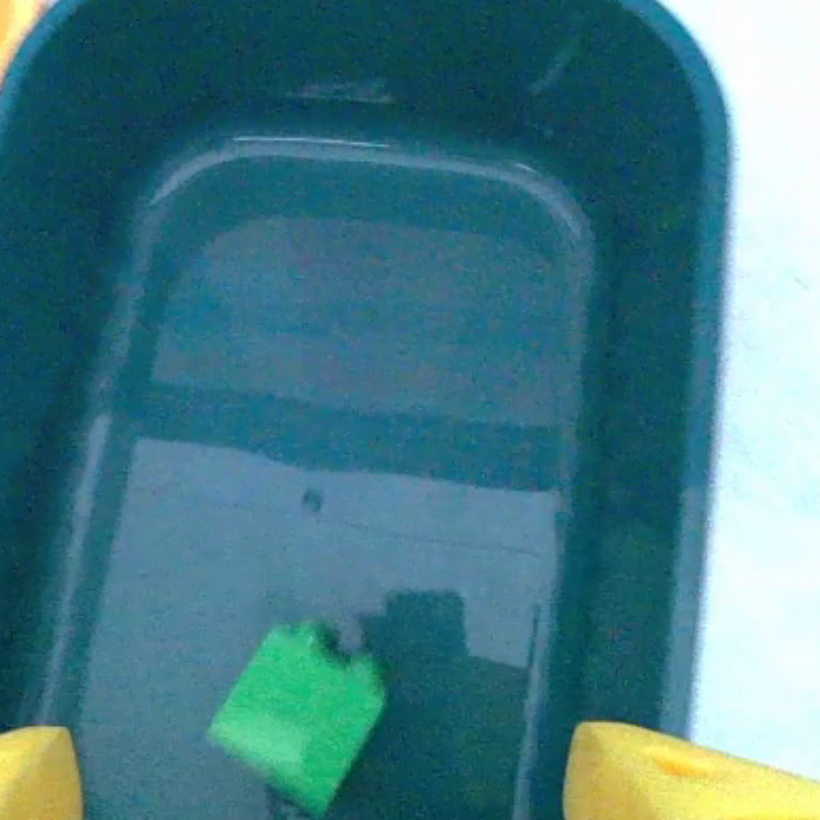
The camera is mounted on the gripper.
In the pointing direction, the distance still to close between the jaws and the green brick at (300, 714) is 0.076 meters.
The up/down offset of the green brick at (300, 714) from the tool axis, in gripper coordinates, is 0.064 meters down.
